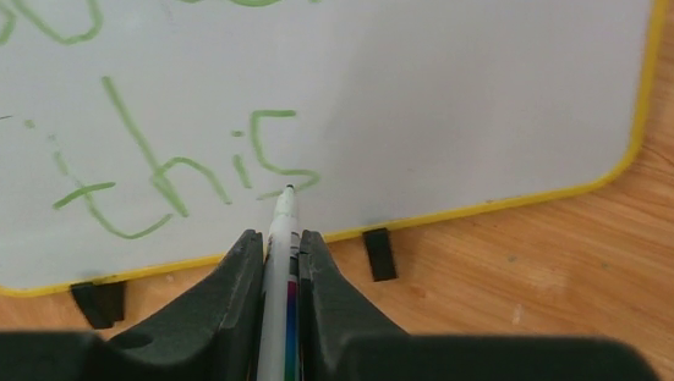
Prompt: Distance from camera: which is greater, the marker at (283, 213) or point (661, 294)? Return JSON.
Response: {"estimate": "point (661, 294)"}

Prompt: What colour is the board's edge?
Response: The board's edge is yellow.

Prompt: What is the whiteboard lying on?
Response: The whiteboard is lying on a wooden surface.

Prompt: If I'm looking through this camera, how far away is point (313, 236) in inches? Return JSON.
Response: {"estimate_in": 5.5}

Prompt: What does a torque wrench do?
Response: It tightens a fastener to a chosen torque.

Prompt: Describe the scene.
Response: A black gripper holds a marker with its tip at a whiteboard. Handwriting, including the word "this", is on the board, which rests on a wooden surface.

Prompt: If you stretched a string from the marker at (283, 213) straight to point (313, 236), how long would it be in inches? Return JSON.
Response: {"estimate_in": 0.8}

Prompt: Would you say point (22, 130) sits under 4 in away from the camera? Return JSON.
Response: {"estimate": false}

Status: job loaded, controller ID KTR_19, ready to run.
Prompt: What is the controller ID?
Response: KTR_19

